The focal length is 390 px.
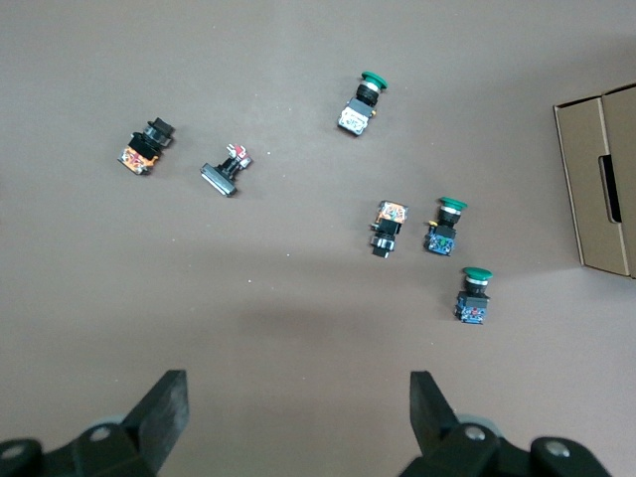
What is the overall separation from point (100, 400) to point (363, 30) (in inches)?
25.65

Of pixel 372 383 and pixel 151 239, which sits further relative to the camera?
pixel 372 383

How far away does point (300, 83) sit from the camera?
0.52 meters

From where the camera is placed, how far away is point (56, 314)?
0.55 metres

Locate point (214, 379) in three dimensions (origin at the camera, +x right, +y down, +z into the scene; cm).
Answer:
(-15.9, 20.8, 57.2)

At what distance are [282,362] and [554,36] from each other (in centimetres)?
60.2

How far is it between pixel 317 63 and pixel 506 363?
0.52m

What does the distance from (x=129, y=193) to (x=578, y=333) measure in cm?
69.9

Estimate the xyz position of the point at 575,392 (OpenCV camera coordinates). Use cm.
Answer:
(40.4, 24.1, 60.3)

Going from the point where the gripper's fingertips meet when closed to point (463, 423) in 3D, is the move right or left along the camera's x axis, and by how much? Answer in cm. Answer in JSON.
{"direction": "right", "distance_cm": 5.1}

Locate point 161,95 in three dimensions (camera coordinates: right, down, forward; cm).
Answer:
(-21.4, -19.4, 51.3)

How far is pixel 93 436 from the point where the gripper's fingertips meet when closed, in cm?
7.9

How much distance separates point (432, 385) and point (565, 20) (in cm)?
60.8

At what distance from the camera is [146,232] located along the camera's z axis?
53.7 centimetres

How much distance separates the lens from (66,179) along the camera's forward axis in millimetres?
522

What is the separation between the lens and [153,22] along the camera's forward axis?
1.642ft

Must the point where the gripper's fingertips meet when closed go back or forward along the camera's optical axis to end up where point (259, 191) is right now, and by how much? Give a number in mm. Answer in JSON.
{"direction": "forward", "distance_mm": 373}

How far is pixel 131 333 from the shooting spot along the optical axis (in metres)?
0.56

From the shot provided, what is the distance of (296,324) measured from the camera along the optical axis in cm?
56.6

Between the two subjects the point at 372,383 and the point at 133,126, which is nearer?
the point at 133,126

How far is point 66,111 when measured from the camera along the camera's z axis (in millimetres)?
510

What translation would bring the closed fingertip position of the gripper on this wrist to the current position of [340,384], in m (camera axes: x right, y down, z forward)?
(0.041, 0.159, 0.419)

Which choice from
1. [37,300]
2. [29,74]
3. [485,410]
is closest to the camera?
[29,74]

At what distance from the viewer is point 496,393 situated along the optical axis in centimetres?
59.6

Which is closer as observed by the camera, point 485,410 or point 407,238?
point 407,238

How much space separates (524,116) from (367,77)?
23.4 centimetres

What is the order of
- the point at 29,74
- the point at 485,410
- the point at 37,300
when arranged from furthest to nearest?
the point at 485,410 > the point at 37,300 > the point at 29,74
